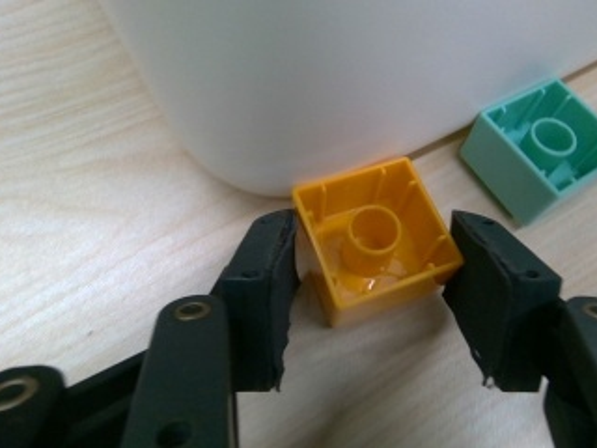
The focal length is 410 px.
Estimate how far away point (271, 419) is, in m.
0.096
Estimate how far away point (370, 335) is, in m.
0.107
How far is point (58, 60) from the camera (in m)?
0.143
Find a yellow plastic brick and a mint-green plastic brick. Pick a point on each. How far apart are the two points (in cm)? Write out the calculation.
Yellow plastic brick: at (385, 254), depth ~ 8.5 cm
Mint-green plastic brick: at (541, 146), depth ~ 11.1 cm
Difference across the image ~ 5.4 cm
Depth difference = 11.1 - 8.5 = 2.6 cm
Distance = sqrt(difference across the image**2 + depth difference**2) = sqrt(5.4**2 + 2.6**2) = 6.0 cm
